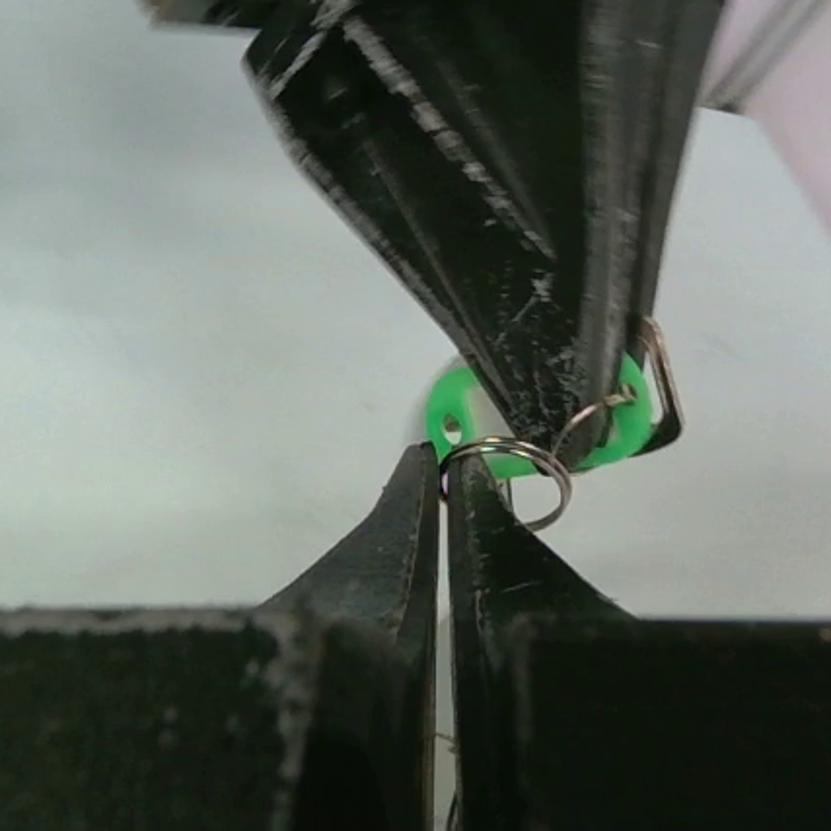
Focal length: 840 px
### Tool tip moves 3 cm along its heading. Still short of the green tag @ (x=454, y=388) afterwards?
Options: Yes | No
No

